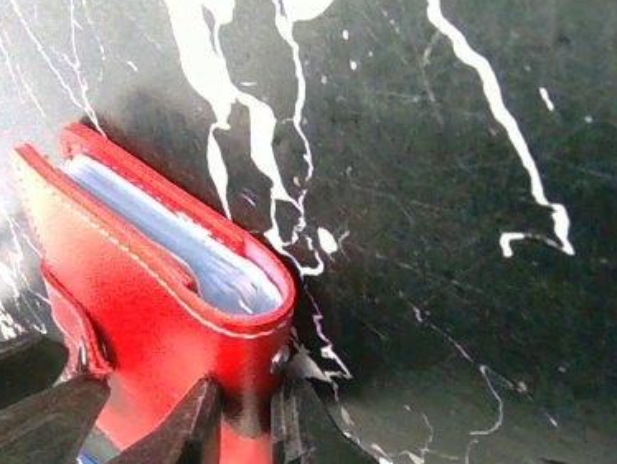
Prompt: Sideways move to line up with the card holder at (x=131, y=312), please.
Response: Left by 2.6 cm.

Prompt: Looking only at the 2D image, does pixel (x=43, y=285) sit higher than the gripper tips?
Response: Yes.

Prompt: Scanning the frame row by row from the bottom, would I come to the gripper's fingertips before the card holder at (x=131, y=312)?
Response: Yes.

